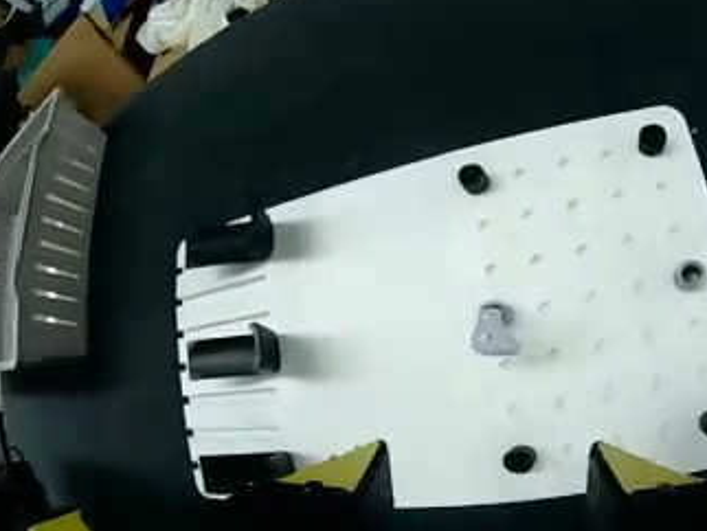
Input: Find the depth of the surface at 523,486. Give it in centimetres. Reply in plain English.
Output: The distance between the lens and the surface at 523,486 is 17 centimetres.
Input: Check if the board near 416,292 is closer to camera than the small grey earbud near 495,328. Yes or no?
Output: no
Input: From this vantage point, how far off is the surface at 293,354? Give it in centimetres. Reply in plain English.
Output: The surface at 293,354 is at a depth of 23 centimetres.
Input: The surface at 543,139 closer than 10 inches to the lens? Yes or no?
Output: yes
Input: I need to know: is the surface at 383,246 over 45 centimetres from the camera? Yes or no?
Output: no
